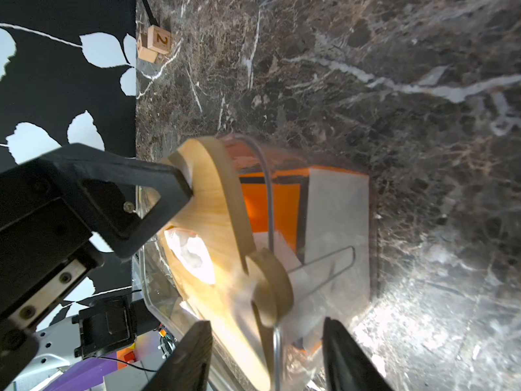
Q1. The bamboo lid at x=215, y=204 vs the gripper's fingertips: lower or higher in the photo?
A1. higher

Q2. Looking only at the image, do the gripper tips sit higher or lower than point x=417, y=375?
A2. higher

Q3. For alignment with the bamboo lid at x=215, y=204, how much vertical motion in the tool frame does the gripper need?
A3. 4.9 cm up

